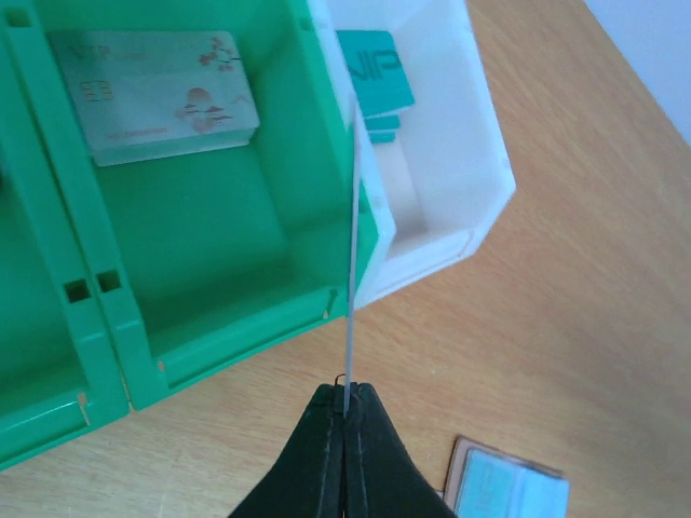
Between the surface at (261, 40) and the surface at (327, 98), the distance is six centimetres.
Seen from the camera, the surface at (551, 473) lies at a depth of thirty-nine centimetres.
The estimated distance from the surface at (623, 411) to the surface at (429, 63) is forty-four centimetres.
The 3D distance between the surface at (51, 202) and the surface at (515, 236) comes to thirty-six centimetres.
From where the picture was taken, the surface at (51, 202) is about thirteen centimetres away.
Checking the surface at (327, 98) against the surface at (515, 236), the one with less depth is the surface at (327, 98).
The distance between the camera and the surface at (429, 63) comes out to twenty-eight centimetres.
